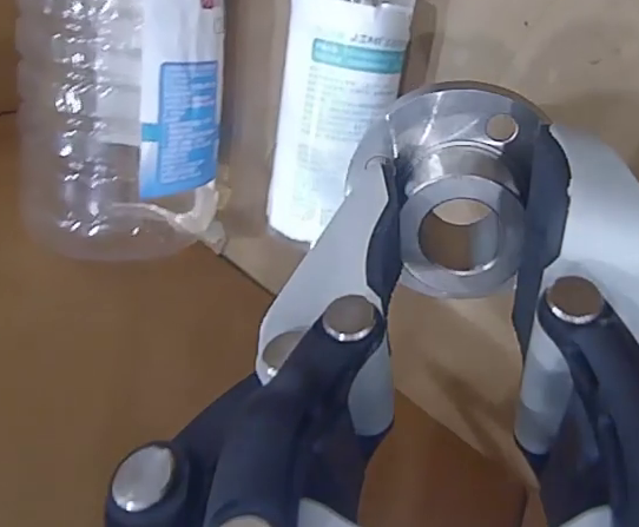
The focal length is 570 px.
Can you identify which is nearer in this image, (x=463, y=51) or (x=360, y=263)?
(x=360, y=263)

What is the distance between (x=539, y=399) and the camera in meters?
0.09

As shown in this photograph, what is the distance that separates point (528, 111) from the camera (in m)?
0.12

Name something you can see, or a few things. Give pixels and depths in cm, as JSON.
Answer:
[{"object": "labelled spray bottle", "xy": [343, 74], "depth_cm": 17.2}, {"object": "metal flange", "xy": [429, 140], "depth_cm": 12.1}]

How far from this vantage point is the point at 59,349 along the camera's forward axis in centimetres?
20.5

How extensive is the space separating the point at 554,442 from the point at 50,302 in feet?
0.60

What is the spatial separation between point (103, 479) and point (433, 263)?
11.2 cm

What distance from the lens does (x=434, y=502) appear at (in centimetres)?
21.5

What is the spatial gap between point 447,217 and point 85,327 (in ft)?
0.45

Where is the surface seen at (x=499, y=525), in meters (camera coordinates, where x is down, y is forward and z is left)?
(0.099, 0.217, -0.066)

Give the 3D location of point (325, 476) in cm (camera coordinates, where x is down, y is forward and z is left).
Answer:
(2.8, 8.1, -0.1)

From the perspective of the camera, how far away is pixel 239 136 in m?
0.24

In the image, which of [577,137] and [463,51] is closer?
[577,137]

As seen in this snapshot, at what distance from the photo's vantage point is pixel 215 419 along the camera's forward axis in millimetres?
88

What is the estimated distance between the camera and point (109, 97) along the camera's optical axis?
20.1cm

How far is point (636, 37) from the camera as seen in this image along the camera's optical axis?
0.15 meters

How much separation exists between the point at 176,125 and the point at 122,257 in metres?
0.05
